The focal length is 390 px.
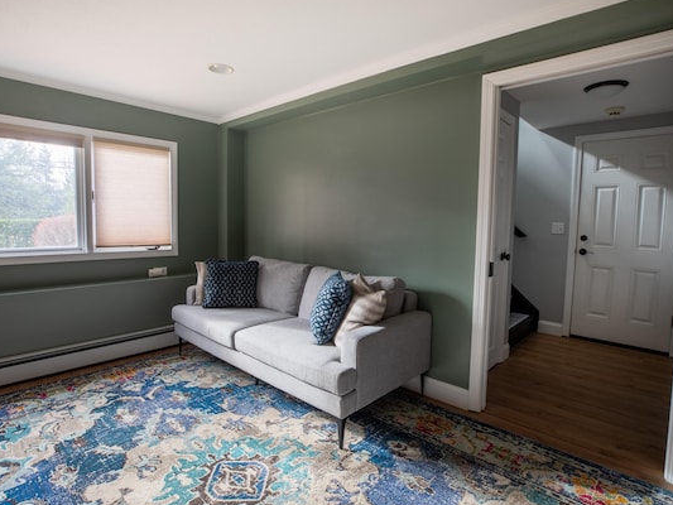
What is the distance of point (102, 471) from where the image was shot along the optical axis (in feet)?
6.59

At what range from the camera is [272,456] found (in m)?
2.15

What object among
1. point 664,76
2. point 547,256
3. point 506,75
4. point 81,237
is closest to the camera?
point 506,75

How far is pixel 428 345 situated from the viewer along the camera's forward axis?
2826 mm

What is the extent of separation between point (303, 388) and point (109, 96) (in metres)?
3.09

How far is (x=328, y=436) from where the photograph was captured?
2346 mm

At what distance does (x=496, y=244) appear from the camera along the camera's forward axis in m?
3.21

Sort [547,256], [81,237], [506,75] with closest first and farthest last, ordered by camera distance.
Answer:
[506,75] → [81,237] → [547,256]

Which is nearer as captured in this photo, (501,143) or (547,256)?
(501,143)

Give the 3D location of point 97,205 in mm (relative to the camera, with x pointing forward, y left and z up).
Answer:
(3579, 2173, 431)

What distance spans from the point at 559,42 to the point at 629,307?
313 cm

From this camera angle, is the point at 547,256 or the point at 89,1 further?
the point at 547,256

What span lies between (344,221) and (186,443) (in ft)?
6.71

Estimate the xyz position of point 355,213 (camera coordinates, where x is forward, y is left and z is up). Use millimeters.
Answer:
(3355, -163, 329)

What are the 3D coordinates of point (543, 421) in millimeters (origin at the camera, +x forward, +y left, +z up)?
(2542, -1342, -1092)

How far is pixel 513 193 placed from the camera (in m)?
3.44

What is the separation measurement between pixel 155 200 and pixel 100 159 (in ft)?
1.96

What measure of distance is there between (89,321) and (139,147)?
5.51 ft

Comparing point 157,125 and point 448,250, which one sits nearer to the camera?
point 448,250

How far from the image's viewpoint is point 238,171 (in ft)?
14.4

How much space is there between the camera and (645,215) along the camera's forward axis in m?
3.90

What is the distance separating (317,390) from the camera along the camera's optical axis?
2291 mm

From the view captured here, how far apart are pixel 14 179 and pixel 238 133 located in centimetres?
207
